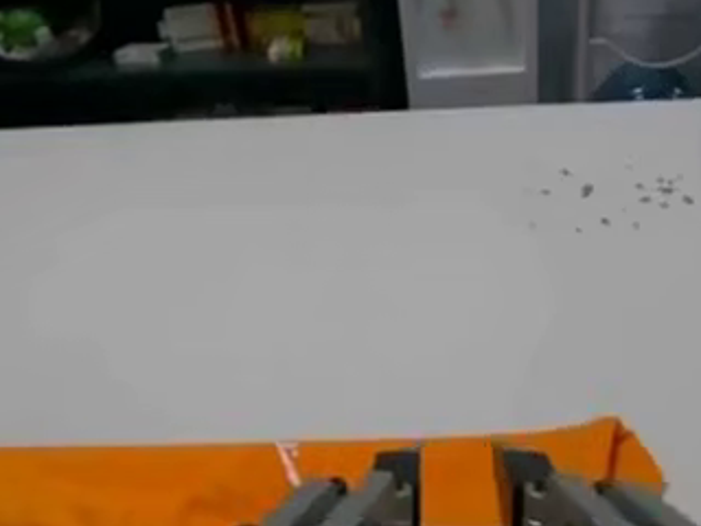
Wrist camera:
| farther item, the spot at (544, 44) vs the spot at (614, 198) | The spot at (544, 44) |
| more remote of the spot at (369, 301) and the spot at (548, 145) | The spot at (548, 145) |
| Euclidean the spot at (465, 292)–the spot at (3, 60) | 191 cm |
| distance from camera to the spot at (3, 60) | 199 cm |
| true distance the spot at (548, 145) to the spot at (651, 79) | 118 cm |
